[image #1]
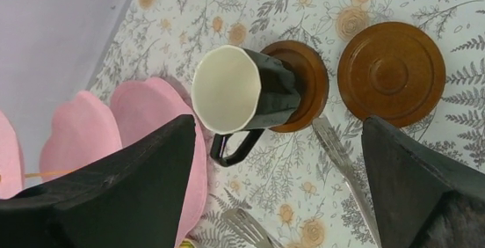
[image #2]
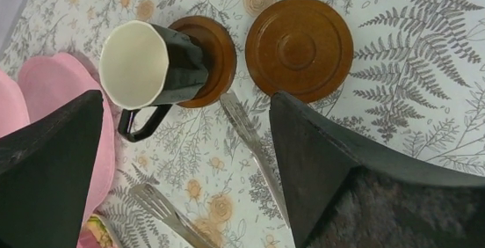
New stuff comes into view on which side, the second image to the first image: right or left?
Left.
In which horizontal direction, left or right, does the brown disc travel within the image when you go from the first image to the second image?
Left.
